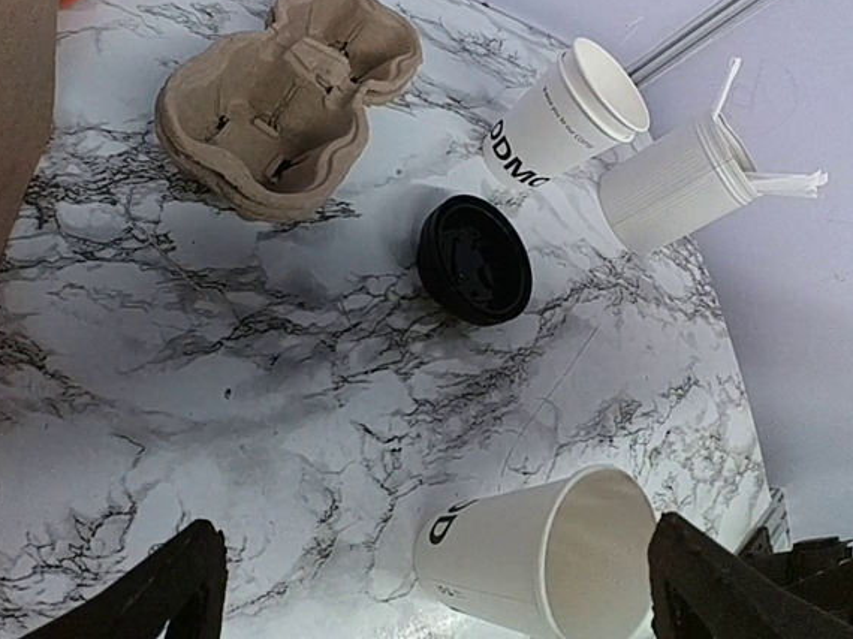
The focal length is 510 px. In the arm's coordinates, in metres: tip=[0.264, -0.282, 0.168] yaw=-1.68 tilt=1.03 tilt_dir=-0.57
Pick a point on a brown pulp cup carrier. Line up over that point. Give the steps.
Brown pulp cup carrier: at (261, 118)
Spot straight below the gripper: (238, 523)
Error right in the image ≈ -0.024 m, ignoring height (the point only appears right of the landing spot because of the viewpoint)
Error up in the image ≈ 0.225 m
Image right, in the arm's axes = (cos(yaw), sin(yaw)) = (cos(-1.68), sin(-1.68)) = (-0.109, -0.994)
Image up, in the arm's axes = (-sin(yaw), cos(yaw)) = (0.994, -0.109)
Move = error right × image right + error up × image up = -0.024 × (-0.109, -0.994) + 0.225 × (0.994, -0.109) = (0.226, -0.001) m
Target = tip + move = (0.264, -0.282) + (0.226, -0.001) = (0.490, -0.283) m
Length of the move = √(0.226² + (-0.001)²) = 0.226 m
Lined up before moving (within 0.02 m)? 0.226 ≥ 0.02, so no
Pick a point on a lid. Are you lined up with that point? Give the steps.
Lid: at (473, 258)
Spot straight below the gripper: (238, 523)
Error right in the image ≈ 0.143 m
Error up in the image ≈ 0.182 m
Image right, in the arm's axes = (cos(yaw), sin(yaw)) = (cos(-1.68), sin(-1.68)) = (-0.109, -0.994)
Image up, in the arm's axes = (-sin(yaw), cos(yaw)) = (0.994, -0.109)
Move = error right × image right + error up × image up = 0.143 × (-0.109, -0.994) + 0.182 × (0.994, -0.109) = (0.165, -0.162) m
Target = tip + move = (0.264, -0.282) + (0.165, -0.162) = (0.429, -0.444) m
Length of the move = √(0.165² + (-0.162)²) = 0.231 m
Lined up (within 0.02 m)? 0.231 ≥ 0.02, so no
